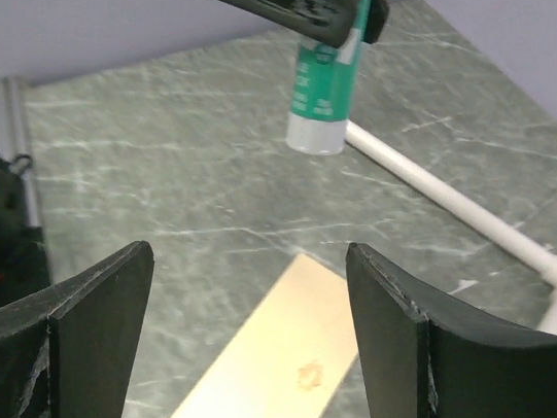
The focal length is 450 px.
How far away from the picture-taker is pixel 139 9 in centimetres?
63.9

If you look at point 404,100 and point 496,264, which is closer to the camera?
point 496,264

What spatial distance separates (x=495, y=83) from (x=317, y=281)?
0.450m

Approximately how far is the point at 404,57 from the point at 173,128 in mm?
390

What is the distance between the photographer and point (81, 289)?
0.327 ft

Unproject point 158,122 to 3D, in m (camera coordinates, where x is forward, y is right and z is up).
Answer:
(0.615, -0.168, 0.121)

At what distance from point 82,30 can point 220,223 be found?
0.364m

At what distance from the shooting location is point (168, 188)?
0.553 meters

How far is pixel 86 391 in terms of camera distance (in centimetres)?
9.5

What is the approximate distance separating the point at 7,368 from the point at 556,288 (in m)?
0.546

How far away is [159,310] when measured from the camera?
18.37 inches

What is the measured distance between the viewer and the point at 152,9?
2.127ft

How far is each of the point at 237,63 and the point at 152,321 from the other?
1.381 ft

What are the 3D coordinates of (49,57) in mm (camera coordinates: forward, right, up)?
(641, -338, 224)

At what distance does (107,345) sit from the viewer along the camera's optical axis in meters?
0.107

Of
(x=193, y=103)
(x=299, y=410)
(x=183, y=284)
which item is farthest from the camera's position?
(x=193, y=103)

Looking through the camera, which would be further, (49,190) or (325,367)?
(49,190)

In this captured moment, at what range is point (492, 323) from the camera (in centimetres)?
7.9

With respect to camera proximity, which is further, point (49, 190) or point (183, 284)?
point (49, 190)

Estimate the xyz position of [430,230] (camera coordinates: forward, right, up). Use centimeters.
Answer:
(54.0, 18.2, -2.5)

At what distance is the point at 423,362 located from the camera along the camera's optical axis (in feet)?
0.260

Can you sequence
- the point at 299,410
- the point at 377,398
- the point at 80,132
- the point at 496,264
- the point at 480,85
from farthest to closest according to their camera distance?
the point at 480,85 > the point at 80,132 > the point at 496,264 > the point at 299,410 > the point at 377,398

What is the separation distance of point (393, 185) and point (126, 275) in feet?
1.611
